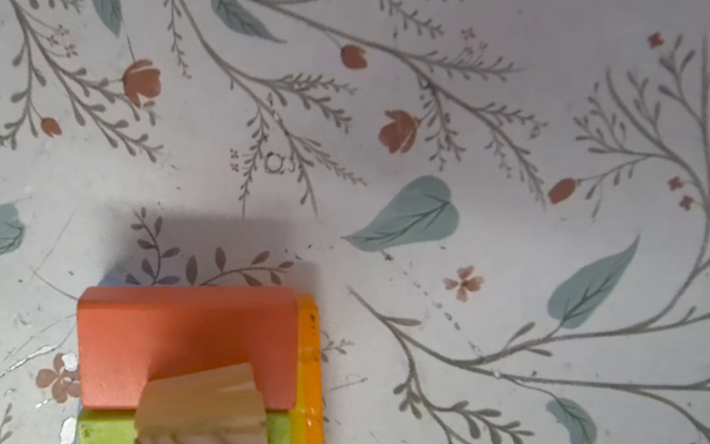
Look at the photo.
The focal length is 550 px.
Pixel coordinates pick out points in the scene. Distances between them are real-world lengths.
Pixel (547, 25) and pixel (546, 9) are 0.4 centimeters apart.
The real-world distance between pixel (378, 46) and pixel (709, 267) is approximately 12.2 centimeters.
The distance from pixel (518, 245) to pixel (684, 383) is 7.2 centimeters.
